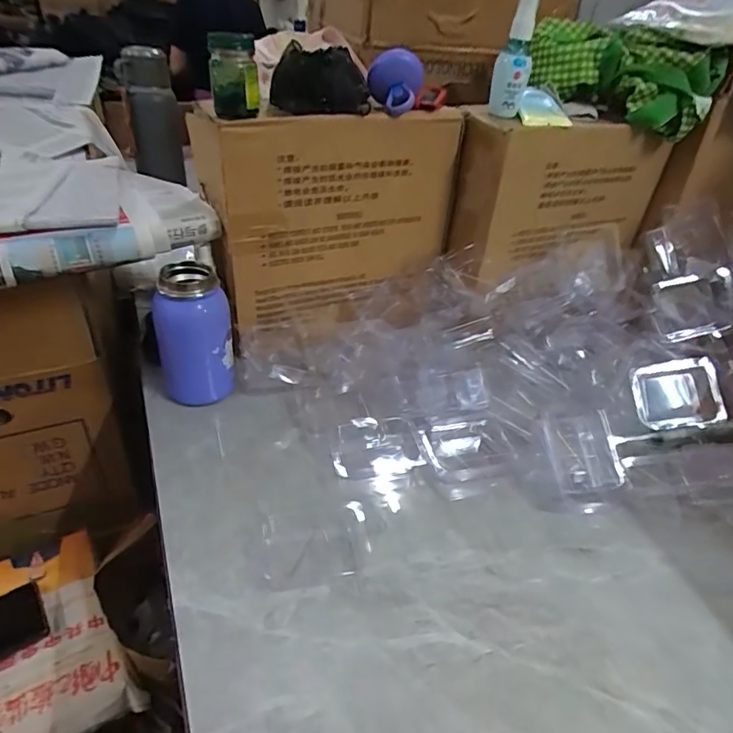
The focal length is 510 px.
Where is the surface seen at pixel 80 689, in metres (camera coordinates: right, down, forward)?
(-0.320, 0.361, 0.573)

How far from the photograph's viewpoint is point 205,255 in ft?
1.933

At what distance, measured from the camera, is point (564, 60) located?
25.21 inches

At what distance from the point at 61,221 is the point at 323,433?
32.3cm

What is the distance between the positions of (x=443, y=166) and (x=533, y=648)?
1.663 feet

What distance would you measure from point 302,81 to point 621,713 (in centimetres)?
59.3

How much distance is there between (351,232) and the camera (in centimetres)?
60.9

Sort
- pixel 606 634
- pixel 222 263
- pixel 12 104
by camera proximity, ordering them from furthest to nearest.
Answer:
pixel 12 104 → pixel 222 263 → pixel 606 634

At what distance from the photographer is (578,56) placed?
0.631m

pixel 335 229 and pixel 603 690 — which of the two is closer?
pixel 603 690

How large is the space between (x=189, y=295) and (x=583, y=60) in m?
0.555

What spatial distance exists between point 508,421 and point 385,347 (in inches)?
6.59

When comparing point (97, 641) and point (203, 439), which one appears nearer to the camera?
point (203, 439)

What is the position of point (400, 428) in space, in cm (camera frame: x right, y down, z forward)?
(3.6, 6.5, 54.2)

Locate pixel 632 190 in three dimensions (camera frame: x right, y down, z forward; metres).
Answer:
(0.357, -0.236, 0.687)

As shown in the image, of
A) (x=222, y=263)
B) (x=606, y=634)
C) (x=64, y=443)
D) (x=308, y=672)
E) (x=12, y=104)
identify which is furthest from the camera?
(x=12, y=104)

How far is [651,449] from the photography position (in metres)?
0.541

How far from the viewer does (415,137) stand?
0.574 meters

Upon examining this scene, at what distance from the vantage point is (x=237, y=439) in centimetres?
53.1

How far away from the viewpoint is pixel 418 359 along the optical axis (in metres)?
0.603

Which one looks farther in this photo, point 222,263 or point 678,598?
point 222,263

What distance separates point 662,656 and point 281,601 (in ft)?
0.944

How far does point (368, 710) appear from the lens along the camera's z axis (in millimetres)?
336
